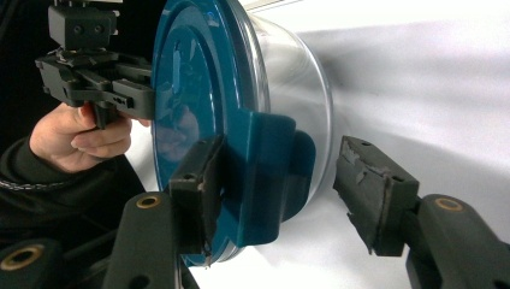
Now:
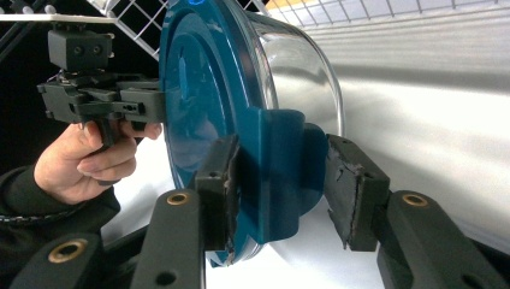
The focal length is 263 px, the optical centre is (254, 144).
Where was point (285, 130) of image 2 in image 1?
moved
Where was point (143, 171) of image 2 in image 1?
hidden
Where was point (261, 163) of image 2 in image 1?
moved
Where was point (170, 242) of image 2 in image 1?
on the gripper
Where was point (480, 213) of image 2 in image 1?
out of view
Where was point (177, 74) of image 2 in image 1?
moved
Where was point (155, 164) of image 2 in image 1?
hidden
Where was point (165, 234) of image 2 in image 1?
on the gripper
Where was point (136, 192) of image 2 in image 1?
hidden
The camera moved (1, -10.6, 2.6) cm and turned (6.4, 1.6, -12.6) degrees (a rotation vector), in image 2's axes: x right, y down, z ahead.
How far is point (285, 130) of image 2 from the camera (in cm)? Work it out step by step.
Same point in image 1: it moved, so can't triangulate
Estimated depth ≈ 8.6 cm
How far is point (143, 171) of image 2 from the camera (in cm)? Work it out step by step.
Same point in image 1: hidden, so can't triangulate
Estimated depth ≈ 46.2 cm
